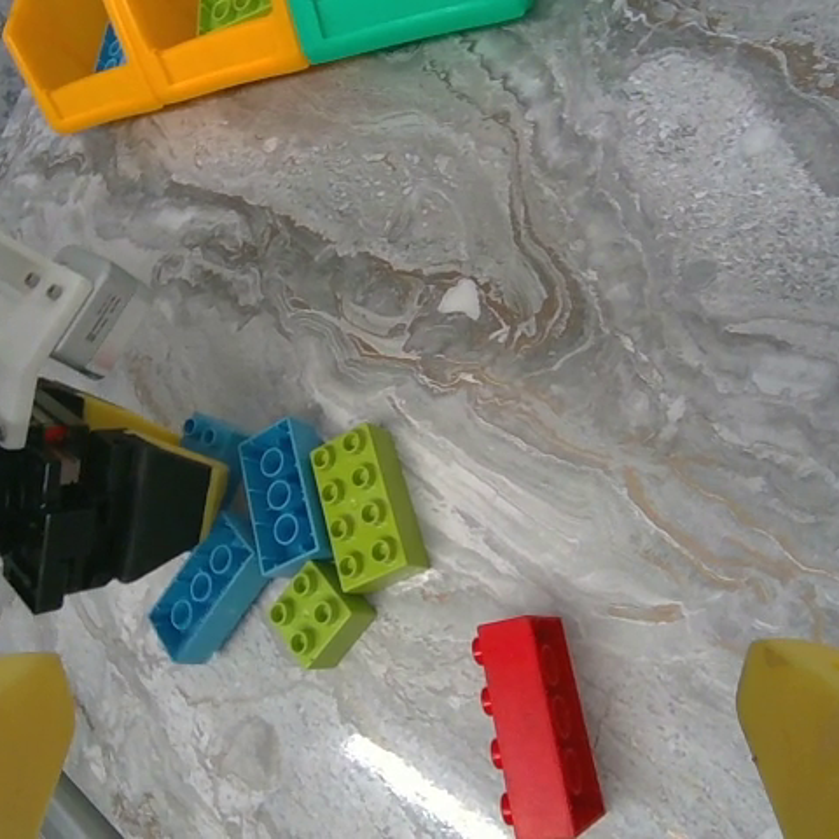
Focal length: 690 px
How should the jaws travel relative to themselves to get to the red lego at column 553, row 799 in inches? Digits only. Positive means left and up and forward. -1.8, -4.5, 2.5
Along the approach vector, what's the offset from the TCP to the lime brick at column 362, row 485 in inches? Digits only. 6.8
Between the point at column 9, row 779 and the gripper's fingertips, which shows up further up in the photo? the gripper's fingertips
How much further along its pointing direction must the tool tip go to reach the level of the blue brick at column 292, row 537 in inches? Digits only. 6.7
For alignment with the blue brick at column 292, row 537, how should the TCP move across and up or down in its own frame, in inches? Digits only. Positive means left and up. 1.8, -3.8
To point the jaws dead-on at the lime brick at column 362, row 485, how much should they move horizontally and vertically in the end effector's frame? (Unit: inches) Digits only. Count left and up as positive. 0.6, -2.8
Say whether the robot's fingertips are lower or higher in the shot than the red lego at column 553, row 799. higher
